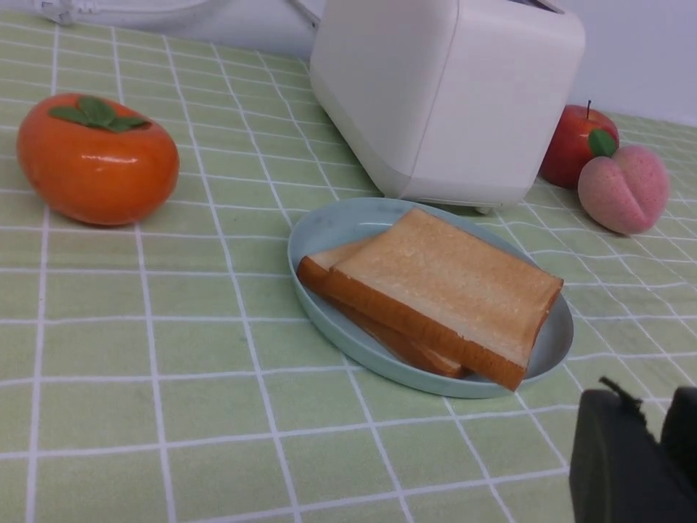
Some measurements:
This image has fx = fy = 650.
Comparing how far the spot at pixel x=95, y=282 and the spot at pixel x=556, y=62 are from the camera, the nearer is the spot at pixel x=95, y=282.
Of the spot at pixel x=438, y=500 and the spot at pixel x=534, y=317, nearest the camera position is the spot at pixel x=438, y=500.
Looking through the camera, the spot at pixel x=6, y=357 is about 27.6 cm away.
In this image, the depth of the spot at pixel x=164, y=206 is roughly 40.3 cm.
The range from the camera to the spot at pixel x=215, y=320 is 33.0 cm.
